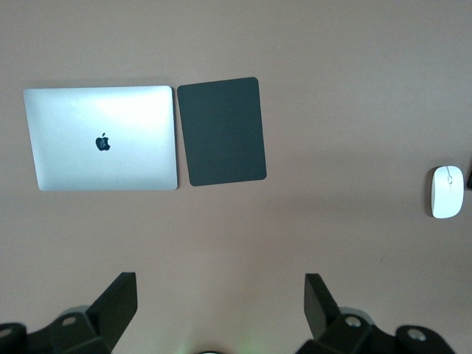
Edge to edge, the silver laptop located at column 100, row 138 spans eight inches.
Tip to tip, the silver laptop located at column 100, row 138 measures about twelve inches.
